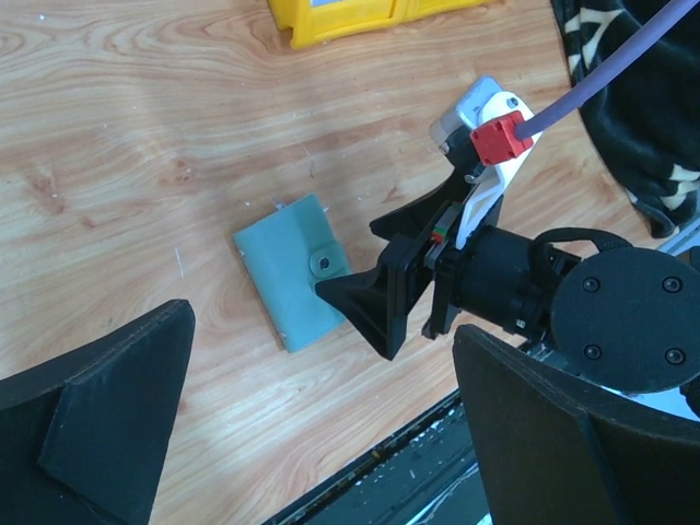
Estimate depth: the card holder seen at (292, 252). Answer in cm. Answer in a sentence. Measured from the camera, the card holder is 36.5 centimetres away.
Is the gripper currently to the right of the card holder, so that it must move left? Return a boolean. True
